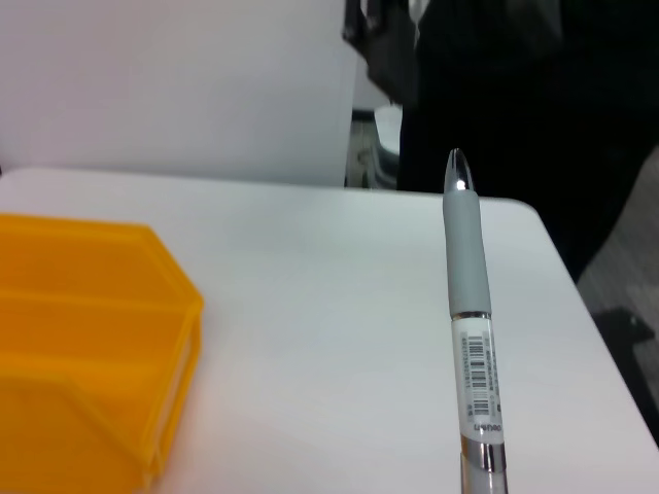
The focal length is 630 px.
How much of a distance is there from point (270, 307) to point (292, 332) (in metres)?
0.04

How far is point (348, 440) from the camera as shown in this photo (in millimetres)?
450

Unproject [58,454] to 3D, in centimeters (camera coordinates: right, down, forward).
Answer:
(-14.2, 11.0, 34.1)

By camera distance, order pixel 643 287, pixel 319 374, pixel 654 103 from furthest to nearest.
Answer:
pixel 643 287, pixel 654 103, pixel 319 374

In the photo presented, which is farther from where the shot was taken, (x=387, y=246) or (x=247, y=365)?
(x=387, y=246)

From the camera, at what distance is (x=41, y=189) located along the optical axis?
2.416 feet

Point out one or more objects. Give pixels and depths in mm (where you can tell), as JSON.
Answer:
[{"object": "bin", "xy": [87, 340], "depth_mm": 441}, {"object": "pen", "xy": [470, 340]}]

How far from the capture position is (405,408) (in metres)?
0.48

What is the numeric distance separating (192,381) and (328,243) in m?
0.25

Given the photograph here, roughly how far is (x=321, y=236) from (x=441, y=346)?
21.1 cm

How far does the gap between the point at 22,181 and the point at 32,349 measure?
364mm

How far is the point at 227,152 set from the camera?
71.0 centimetres

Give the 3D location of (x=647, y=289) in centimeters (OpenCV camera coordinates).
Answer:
(107.6, 13.3, 210.2)

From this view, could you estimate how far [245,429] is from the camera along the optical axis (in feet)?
1.48

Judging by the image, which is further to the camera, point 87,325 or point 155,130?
point 155,130

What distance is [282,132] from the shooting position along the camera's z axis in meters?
0.70

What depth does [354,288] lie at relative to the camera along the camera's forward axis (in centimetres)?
61.6

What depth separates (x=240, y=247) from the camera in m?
0.67
